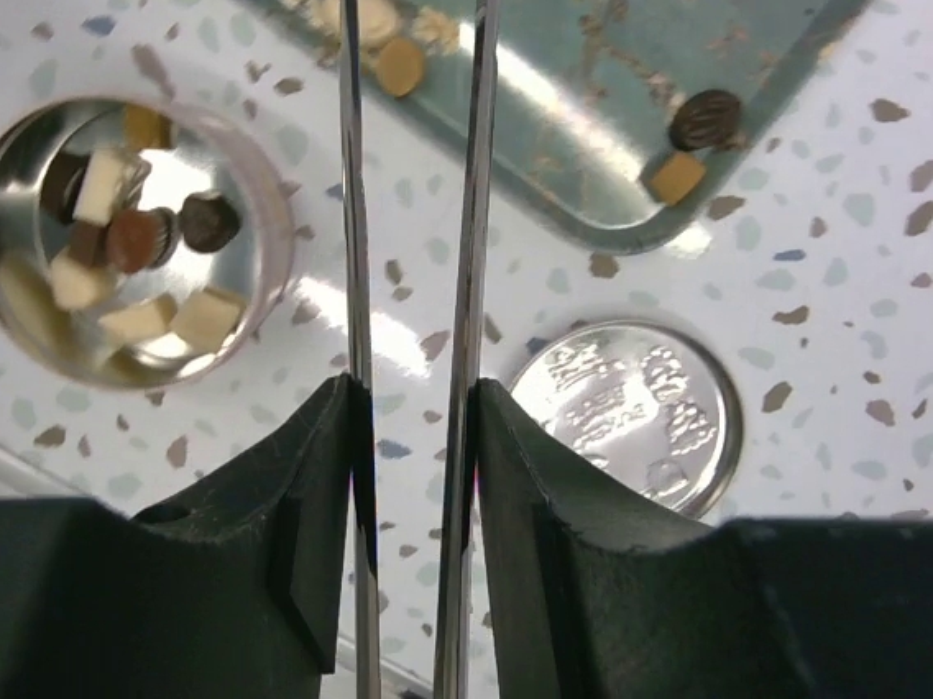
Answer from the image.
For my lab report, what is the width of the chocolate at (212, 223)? Approximately 29 mm
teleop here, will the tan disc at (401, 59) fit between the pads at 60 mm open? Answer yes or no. Yes
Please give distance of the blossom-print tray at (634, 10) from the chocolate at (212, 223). Approximately 230 mm
